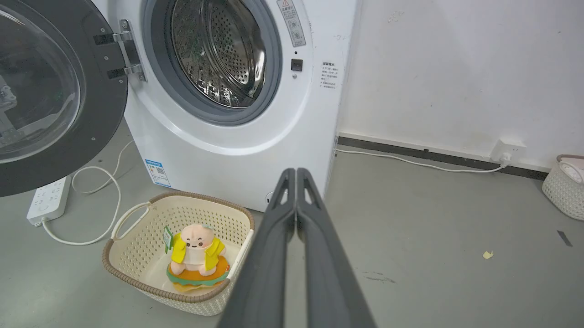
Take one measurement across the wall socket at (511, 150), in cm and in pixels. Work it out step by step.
Real size ≈ 11.7 cm
Edges: (493, 148), (524, 153)
Size in the image = sqrt((524 - 493)^2 + (153 - 148)^2) = 31 px
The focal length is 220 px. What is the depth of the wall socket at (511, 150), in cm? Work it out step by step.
Distance = focal length * real size / size in the image = 220 * 11.7 / 31 = 83.0 cm
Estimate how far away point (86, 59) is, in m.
0.448
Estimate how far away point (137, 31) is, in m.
0.499
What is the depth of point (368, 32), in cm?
80.9
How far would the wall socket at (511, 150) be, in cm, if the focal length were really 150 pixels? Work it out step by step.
Distance = focal length * real size / size in the image = 150 * 11.7 / 31 = 56.6 cm
